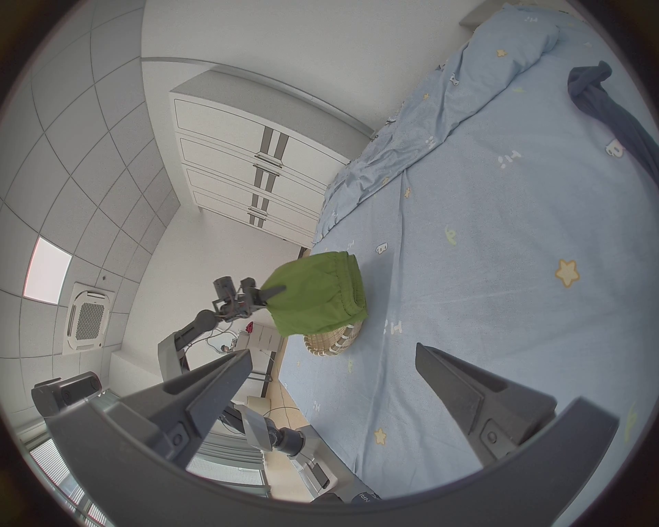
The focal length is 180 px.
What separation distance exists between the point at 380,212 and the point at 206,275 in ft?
11.117

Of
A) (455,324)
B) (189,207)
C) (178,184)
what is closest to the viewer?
(455,324)

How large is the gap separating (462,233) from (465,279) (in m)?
0.095

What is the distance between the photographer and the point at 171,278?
2668 millimetres

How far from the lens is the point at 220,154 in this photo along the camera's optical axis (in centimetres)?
125.4

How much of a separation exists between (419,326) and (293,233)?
7.020 feet

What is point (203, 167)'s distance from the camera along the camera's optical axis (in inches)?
55.07

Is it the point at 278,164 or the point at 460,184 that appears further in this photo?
the point at 278,164

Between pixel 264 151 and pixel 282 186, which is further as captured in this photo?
pixel 282 186

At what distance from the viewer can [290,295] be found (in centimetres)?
45.1

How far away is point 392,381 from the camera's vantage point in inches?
12.48

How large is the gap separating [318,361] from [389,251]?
0.476m

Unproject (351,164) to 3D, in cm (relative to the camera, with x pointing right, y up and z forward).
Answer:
(14.1, 62.1, 102.2)

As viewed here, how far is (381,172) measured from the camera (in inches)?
25.28

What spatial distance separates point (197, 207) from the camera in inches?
119.11

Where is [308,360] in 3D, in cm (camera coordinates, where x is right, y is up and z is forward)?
(-8.9, -41.5, 70.8)

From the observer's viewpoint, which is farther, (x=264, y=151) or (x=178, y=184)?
(x=178, y=184)

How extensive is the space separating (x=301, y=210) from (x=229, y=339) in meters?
2.698

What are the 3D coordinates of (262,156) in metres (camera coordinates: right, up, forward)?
(-0.531, 0.864, 1.243)

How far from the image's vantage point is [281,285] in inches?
18.28

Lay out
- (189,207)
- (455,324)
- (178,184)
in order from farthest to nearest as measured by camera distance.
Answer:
1. (189,207)
2. (178,184)
3. (455,324)

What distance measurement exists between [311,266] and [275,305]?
0.142 meters

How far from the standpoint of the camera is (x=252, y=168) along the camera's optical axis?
1.383 metres
